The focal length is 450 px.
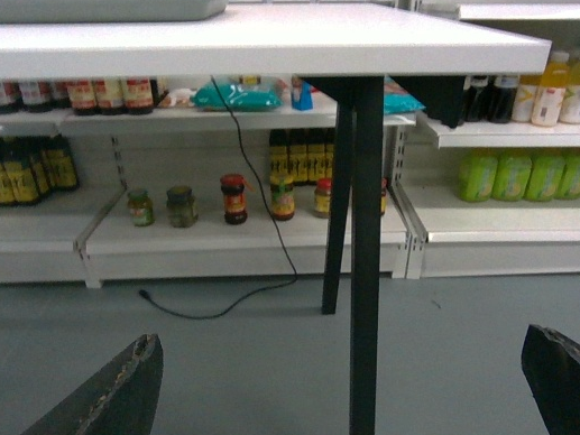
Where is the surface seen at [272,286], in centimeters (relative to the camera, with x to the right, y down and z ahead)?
(-5.3, 20.3, 131.1)

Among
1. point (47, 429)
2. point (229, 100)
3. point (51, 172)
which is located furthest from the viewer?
point (51, 172)

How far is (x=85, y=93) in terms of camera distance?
1.14 metres

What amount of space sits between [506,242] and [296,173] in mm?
683

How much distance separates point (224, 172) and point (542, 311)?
3.499 feet

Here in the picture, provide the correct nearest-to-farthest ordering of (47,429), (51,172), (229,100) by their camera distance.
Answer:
1. (47,429)
2. (229,100)
3. (51,172)

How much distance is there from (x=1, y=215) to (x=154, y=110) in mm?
603

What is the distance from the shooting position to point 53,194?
1.50m

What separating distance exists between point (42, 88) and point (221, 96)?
0.52m

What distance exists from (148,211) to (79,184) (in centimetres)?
42.7

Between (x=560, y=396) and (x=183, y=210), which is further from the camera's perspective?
(x=183, y=210)

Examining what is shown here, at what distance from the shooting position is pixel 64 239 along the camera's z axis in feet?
4.04

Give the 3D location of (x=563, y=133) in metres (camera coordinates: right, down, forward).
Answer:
(0.717, -0.219, 1.168)

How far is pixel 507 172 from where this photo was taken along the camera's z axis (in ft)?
4.47

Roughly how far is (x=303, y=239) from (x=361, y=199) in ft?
2.16

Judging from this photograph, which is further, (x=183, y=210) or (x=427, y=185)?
(x=427, y=185)

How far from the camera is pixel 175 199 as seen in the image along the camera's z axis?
1.25 meters

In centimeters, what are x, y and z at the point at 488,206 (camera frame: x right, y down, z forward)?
(61.3, -3.3, 137.5)

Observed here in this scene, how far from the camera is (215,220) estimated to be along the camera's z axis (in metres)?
1.33

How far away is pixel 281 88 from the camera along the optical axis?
121.8cm

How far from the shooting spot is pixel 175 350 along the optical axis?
108.0cm

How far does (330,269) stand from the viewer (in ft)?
3.52

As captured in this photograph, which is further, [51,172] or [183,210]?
[51,172]
